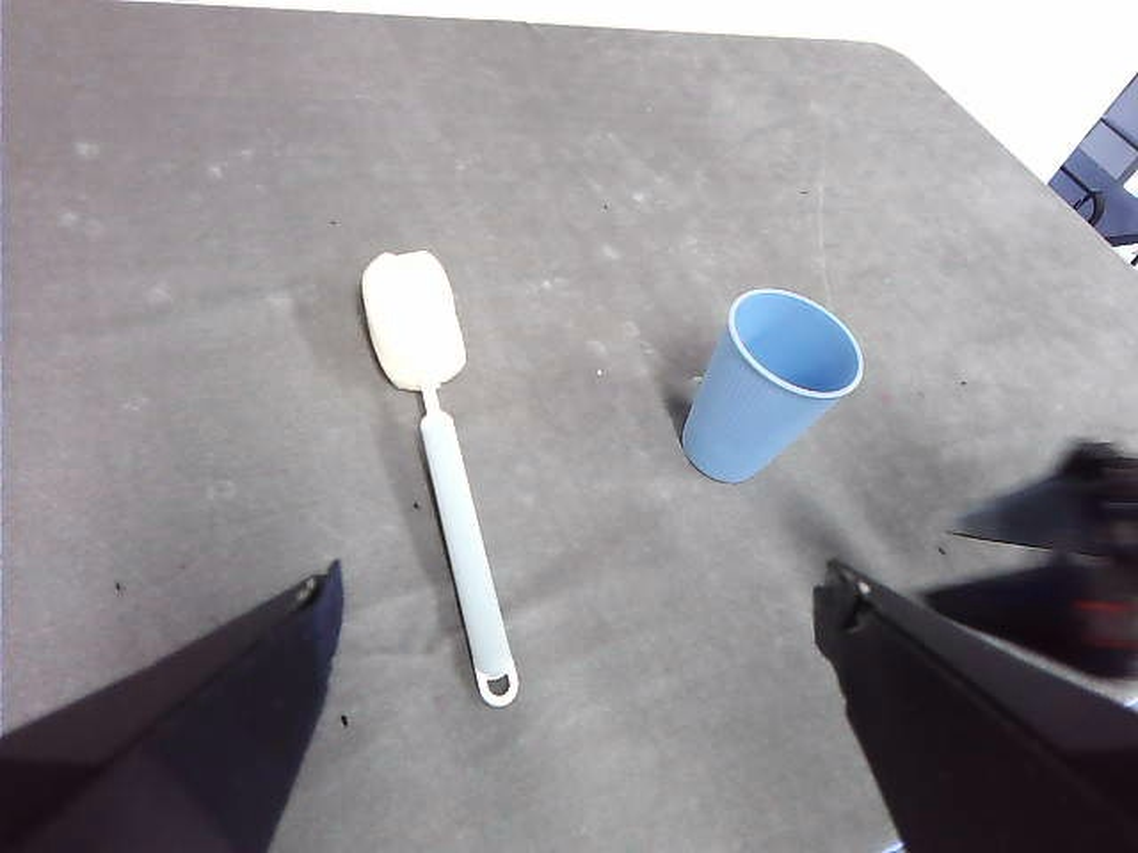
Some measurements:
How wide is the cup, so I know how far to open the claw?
0.071 m
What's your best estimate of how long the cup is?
0.124 m
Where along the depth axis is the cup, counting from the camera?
0.432 m
